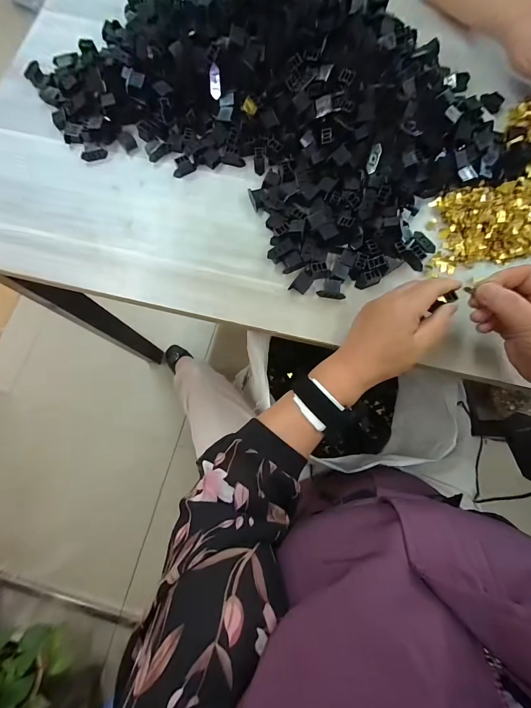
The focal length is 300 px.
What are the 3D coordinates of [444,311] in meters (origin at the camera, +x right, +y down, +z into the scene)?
(0.170, -0.040, 0.287)

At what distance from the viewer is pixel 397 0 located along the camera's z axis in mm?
473

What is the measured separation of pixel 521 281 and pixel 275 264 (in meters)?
0.24

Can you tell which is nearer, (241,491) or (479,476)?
(241,491)

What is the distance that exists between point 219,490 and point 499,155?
49.7cm

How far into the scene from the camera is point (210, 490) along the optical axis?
27.1cm

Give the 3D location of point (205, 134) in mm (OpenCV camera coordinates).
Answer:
(-77, -280, 384)

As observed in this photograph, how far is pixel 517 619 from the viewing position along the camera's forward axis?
5.98 inches

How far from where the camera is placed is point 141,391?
90.8cm

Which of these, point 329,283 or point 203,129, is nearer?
point 329,283

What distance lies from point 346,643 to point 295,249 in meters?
0.34

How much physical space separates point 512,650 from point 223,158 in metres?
0.50

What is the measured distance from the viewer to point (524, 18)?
38.1 centimetres

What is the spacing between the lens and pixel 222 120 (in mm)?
379

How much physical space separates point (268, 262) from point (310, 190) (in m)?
0.10

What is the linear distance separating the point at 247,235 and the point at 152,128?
189 mm

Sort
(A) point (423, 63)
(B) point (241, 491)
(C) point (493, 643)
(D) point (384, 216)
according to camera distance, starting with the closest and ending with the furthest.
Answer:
(C) point (493, 643), (B) point (241, 491), (D) point (384, 216), (A) point (423, 63)

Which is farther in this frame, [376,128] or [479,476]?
[479,476]

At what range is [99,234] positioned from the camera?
1.196 ft

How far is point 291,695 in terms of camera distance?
0.14 m

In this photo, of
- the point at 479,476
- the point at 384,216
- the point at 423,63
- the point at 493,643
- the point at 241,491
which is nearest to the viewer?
the point at 493,643

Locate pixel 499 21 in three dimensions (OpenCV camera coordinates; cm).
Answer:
(31.3, -44.4, 40.2)

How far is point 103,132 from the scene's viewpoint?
38.4 cm
